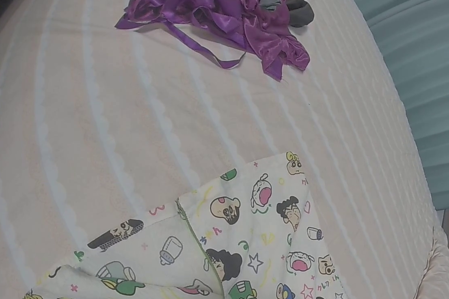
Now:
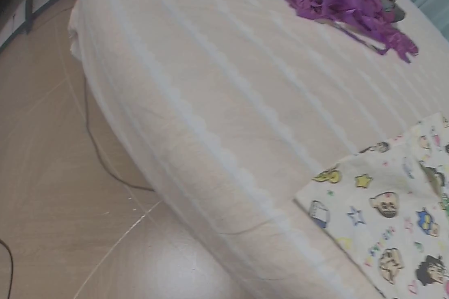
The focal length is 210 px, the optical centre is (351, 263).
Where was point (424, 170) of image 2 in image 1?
[204, 254]
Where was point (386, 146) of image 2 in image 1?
[135, 226]
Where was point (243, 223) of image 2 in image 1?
out of view
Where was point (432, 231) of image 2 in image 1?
out of view
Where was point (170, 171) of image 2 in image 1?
out of view
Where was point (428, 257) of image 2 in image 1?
out of view
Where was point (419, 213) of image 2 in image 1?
out of view
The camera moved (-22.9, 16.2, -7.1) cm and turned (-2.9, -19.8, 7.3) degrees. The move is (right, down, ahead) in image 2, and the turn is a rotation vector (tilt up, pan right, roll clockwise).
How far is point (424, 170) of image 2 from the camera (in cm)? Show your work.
Match in image 1: (204, 254)
Lens distortion: too large to triangulate
Depth by eye ≈ 35.4 cm
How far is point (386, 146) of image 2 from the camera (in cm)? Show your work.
Match in image 1: (135, 226)
Lens distortion: too large to triangulate
Depth by eye ≈ 30.9 cm
